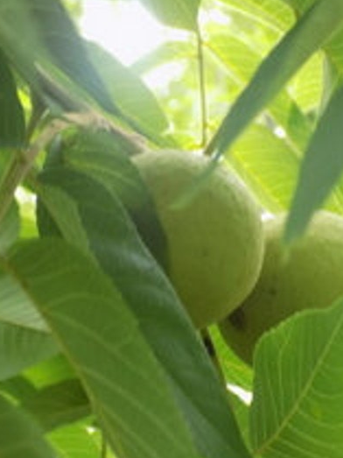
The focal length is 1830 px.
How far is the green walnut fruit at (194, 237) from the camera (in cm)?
58.8
